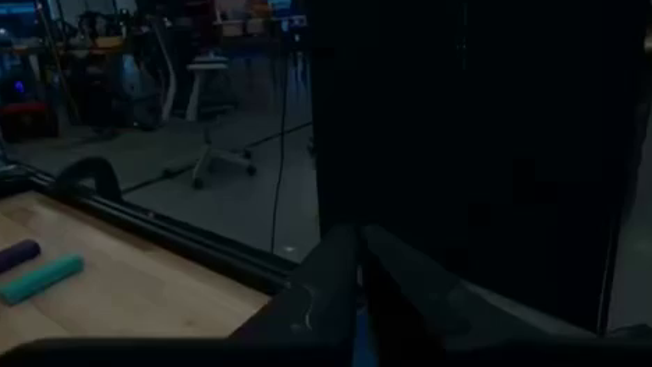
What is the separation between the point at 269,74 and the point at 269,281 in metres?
4.394

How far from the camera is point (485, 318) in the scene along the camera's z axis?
0.212 ft

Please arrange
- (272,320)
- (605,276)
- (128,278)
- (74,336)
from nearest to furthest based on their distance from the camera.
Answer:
(272,320), (74,336), (128,278), (605,276)

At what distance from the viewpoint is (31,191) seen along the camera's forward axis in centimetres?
70.1

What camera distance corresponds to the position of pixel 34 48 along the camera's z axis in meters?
4.434

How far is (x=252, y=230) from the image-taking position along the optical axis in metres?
2.378

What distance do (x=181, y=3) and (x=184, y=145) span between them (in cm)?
153.2

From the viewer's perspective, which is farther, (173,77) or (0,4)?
(0,4)

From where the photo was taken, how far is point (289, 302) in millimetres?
69

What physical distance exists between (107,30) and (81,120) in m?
0.999

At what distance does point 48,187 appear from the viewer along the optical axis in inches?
26.63

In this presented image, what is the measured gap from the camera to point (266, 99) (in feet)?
14.884

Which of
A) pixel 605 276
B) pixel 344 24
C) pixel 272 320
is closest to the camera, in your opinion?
pixel 272 320

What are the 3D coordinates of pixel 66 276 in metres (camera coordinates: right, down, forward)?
(-0.267, 0.096, 0.460)

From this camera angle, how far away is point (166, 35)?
114.57 inches

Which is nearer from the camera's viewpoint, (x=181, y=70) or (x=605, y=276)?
(x=605, y=276)

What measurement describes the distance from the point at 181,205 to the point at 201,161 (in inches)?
20.23

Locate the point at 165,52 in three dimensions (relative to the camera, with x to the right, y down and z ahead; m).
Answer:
(-1.049, -0.851, 2.890)

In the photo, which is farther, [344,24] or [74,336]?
[344,24]

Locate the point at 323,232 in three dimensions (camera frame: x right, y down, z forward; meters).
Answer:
(-0.011, 0.204, 1.923)

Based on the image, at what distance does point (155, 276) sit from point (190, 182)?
277.3 cm

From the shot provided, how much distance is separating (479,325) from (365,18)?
1534 mm

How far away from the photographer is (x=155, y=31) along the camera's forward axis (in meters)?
2.852
